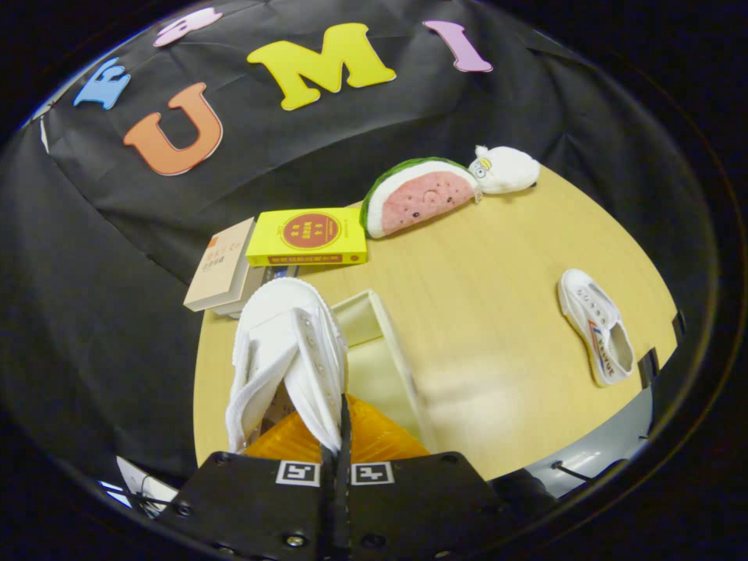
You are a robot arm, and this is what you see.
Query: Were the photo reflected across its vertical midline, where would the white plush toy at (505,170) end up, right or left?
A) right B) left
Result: B) left
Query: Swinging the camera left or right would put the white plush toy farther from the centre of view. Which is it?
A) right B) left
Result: B) left
